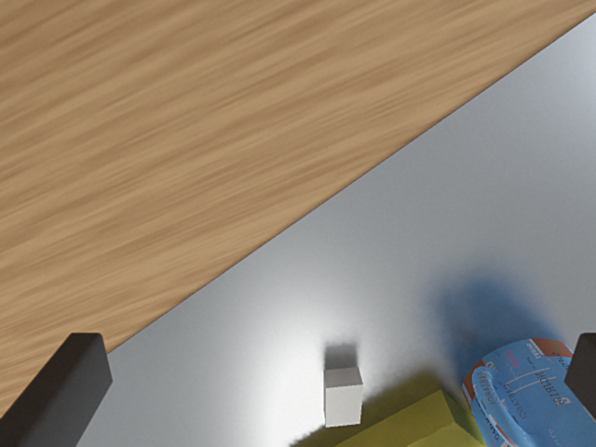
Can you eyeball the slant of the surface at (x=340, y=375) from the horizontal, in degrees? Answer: 90°
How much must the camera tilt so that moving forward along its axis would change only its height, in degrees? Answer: 33°
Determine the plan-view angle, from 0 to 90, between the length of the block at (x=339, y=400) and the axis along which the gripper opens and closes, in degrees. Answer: 88°
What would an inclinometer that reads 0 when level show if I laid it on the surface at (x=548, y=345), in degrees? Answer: 88°
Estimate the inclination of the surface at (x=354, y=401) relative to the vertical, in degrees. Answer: 90°
